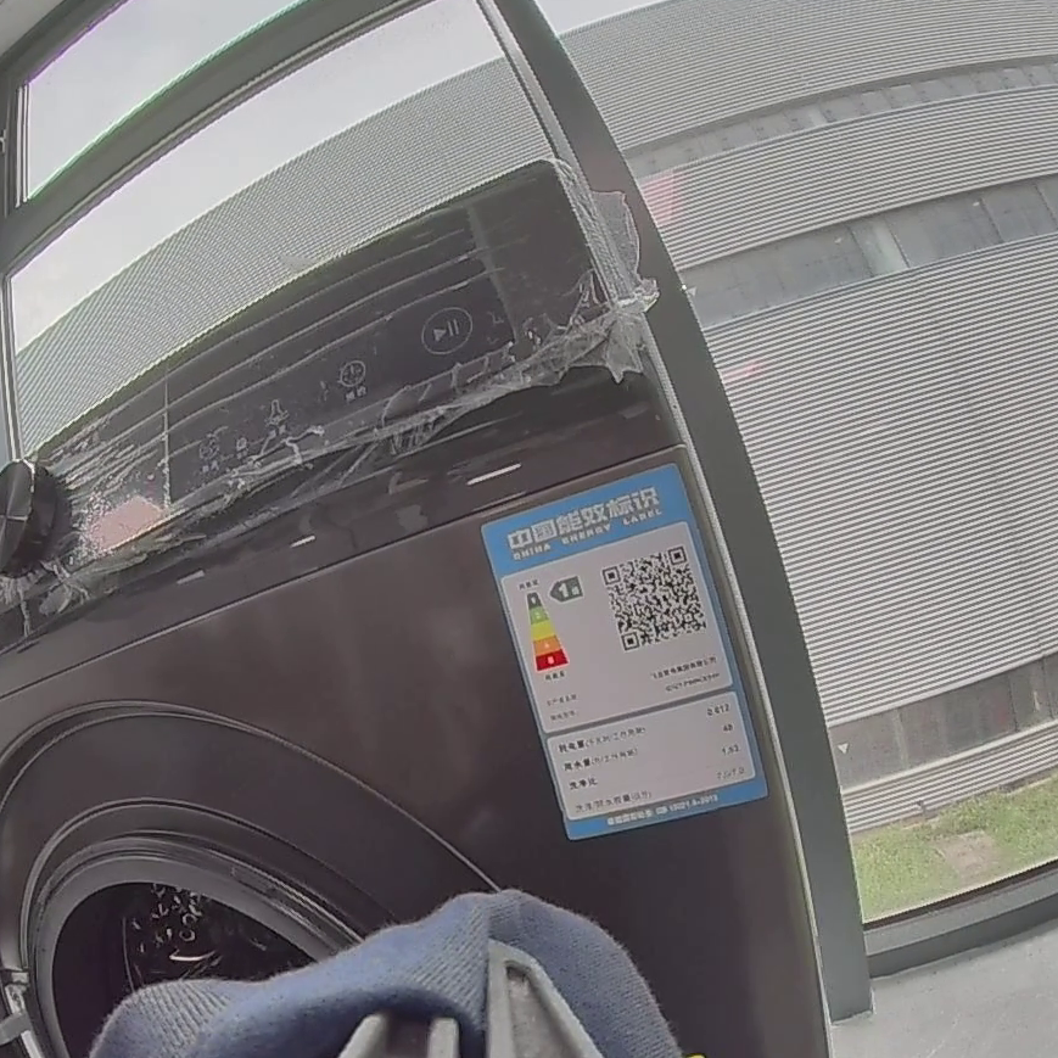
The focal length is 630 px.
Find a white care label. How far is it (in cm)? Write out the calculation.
Location: (627, 664)
Edge pixels: (579, 494), (671, 817)
Size in pixels = √((671 - 579)² + (817 - 494)²) = 336 px
True size ≈ 10.9 cm
Depth = focal length × true size / size in pixels = 630 × 10.9 / 336 = 20.4 cm
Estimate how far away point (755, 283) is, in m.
0.846
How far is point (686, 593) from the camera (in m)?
0.191
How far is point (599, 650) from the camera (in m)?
0.200
